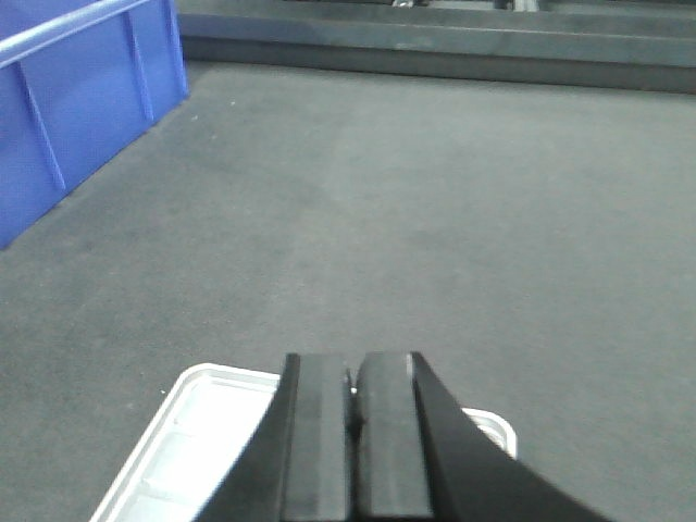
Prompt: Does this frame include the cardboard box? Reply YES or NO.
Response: NO

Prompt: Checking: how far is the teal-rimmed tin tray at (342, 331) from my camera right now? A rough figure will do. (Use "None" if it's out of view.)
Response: None

Prompt: What's the distance from my viewpoint to the tray at (197, 436)? A rough figure will do. (Use "None" if it's out of view.)
Response: 36 centimeters

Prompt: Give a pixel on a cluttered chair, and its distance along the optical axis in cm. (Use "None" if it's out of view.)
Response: None

Prompt: Please tell me the depth of the spot at (545, 140) as seen from the camera. A rough figure will do.
Response: 71 centimeters

